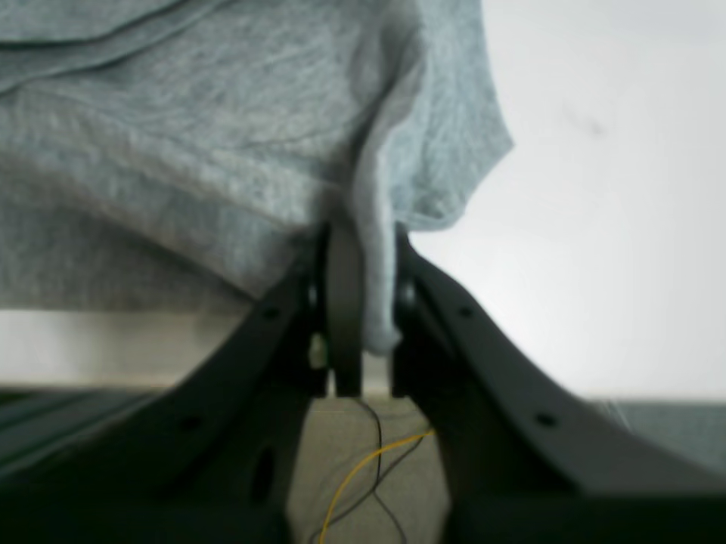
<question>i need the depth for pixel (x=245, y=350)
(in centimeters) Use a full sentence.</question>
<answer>From the lens, pixel (x=245, y=350) is about 7.4 cm away.</answer>
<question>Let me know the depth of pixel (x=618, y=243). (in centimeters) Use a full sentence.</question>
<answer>From the viewpoint of this photo, pixel (x=618, y=243) is 14.0 cm away.</answer>
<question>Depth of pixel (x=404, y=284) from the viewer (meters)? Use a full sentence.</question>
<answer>From where the picture was taken, pixel (x=404, y=284) is about 0.093 m away.</answer>
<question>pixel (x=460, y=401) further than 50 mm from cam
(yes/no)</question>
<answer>Yes.</answer>
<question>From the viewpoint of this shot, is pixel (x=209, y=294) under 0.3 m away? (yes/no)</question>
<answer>Yes.</answer>
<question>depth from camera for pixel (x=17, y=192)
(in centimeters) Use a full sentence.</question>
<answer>Pixel (x=17, y=192) lies at roughly 12.1 cm from the camera.</answer>
